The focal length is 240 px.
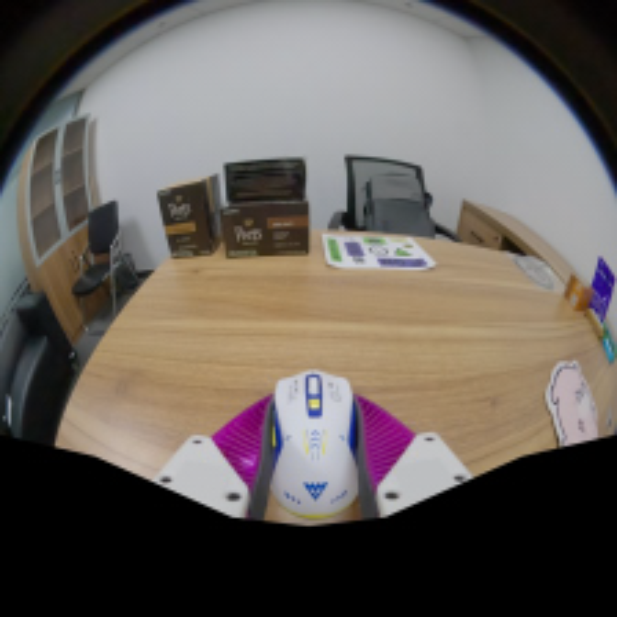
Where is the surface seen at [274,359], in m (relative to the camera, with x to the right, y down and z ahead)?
(-0.036, 0.053, 0.242)

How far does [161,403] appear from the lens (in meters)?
0.191

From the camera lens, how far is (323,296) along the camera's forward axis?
32.8cm

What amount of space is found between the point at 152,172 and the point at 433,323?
2.099 metres

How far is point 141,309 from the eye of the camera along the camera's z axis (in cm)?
30.6

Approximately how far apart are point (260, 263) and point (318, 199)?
1.294 metres

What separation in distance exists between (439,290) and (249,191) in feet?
1.130

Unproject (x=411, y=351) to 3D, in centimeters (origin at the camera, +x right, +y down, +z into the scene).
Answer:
(11.4, 4.8, 24.7)

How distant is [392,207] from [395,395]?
99.0 cm

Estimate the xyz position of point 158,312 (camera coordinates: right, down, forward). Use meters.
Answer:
(-0.219, 0.007, 0.301)

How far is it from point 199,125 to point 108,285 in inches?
69.20

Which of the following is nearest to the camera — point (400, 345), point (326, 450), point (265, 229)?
point (326, 450)

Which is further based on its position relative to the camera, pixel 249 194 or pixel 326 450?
pixel 249 194

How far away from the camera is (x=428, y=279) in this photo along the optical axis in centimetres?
36.6

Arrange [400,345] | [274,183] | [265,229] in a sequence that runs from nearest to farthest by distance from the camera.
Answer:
[400,345] → [274,183] → [265,229]

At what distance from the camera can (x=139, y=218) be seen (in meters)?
1.631

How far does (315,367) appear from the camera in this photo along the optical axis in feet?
0.767

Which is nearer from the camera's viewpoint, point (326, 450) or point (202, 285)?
point (326, 450)

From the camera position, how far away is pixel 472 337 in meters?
0.259

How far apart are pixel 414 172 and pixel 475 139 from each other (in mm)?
782

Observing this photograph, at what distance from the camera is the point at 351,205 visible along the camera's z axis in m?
1.104

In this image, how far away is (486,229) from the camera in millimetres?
924
